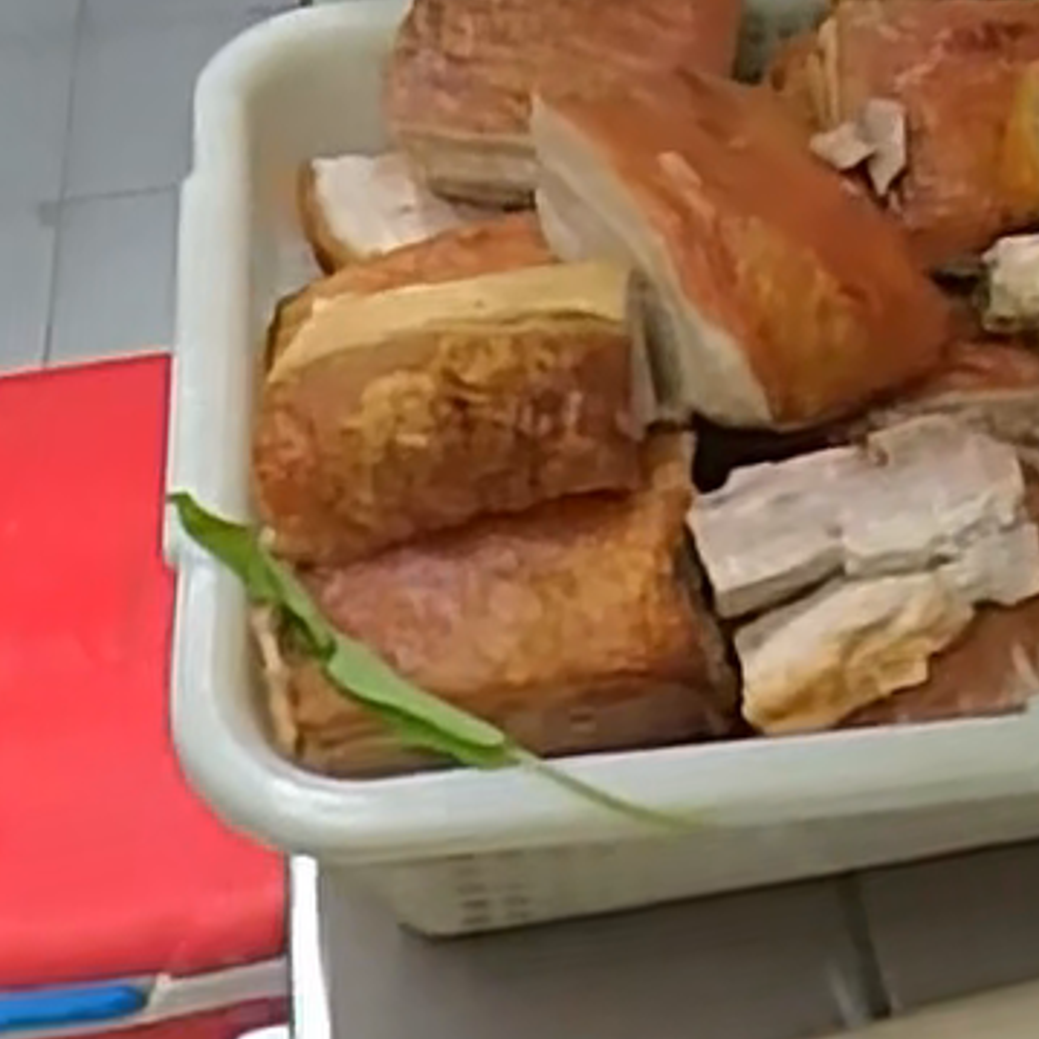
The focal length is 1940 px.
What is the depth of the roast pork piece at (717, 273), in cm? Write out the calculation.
Endpoints: (602, 82), (860, 411)
Real size ≈ 10.9 cm
Size in pixels = sqrt((860 - 602)^2 + (411 - 82)^2) = 418 px
Distance = focal length * real size / size in pixels = 1940 * 10.9 / 418 = 50.6 cm
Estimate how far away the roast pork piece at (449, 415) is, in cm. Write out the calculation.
Endpoints: (251, 444), (638, 373)
Real size ≈ 9.4 cm
Size in pixels = sqrt((638 - 251)^2 + (444 - 373)^2) = 393 px
Distance = focal length * real size / size in pixels = 1940 * 9.4 / 393 = 46.4 cm
